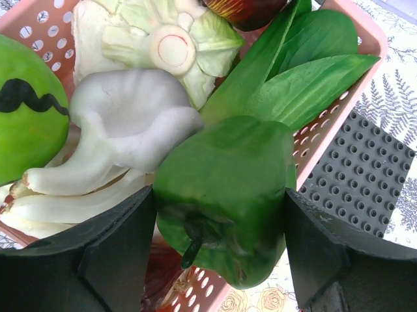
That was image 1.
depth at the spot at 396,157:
285 mm
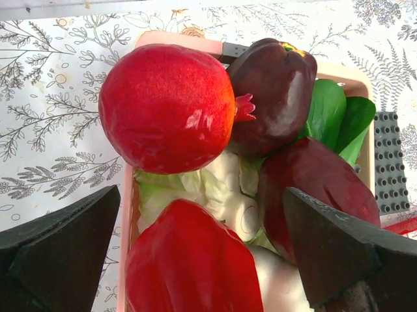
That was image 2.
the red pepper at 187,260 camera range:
136 mm
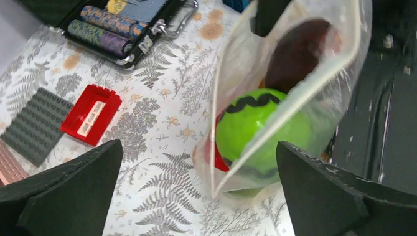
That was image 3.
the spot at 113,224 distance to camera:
394 mm
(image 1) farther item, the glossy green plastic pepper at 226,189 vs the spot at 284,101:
The spot at 284,101
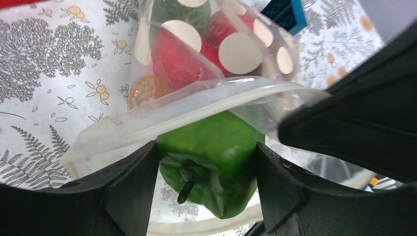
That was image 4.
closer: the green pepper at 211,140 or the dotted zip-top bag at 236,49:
The green pepper
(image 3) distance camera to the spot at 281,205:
354 mm
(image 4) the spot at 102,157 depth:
213 mm
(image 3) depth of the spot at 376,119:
373 mm
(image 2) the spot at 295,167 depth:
175 mm
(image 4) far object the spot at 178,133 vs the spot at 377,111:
The spot at 178,133
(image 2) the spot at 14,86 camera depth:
243 mm
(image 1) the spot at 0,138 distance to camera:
124 mm
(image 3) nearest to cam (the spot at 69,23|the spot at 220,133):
The spot at 220,133
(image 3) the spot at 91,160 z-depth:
109 mm
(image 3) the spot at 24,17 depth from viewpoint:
654 mm
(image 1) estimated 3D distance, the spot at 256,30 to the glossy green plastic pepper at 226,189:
150 mm
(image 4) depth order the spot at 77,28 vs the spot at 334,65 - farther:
The spot at 334,65
